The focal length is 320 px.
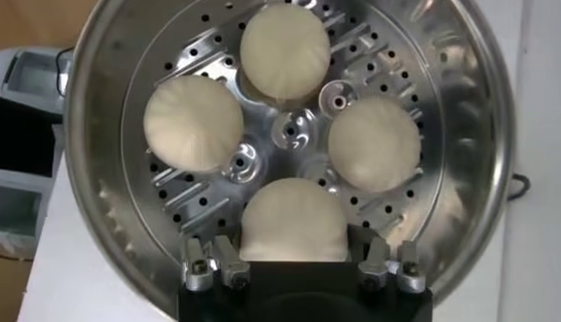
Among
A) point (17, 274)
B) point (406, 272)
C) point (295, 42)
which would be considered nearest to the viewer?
point (406, 272)

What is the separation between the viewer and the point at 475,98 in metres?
0.230

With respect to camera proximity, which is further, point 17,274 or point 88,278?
point 17,274

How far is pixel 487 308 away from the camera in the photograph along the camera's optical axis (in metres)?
0.421

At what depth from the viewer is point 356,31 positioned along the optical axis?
0.286 metres

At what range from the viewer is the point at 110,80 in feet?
0.764

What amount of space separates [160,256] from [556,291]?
1.664ft

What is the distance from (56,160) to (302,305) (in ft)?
3.040

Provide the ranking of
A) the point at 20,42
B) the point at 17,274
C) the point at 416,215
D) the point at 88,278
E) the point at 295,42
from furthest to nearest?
the point at 20,42, the point at 17,274, the point at 88,278, the point at 416,215, the point at 295,42

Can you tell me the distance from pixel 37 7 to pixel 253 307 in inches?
57.52

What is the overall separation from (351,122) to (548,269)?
399mm

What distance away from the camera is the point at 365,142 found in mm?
237

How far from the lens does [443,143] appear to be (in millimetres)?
277

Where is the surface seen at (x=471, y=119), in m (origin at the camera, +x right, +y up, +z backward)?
(0.146, 0.032, -0.241)

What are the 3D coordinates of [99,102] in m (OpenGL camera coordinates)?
(-0.129, 0.042, -0.225)

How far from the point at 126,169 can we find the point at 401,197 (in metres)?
0.231

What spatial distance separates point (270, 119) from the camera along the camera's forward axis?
0.906ft

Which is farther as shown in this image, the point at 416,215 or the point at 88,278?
the point at 88,278

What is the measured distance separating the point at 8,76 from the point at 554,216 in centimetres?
127.2

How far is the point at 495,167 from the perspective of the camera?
0.212 meters

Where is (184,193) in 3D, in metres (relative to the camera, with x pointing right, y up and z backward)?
(-0.080, -0.027, -0.266)

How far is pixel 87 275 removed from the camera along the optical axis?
15.44 inches

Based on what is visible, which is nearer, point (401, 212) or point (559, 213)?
point (401, 212)
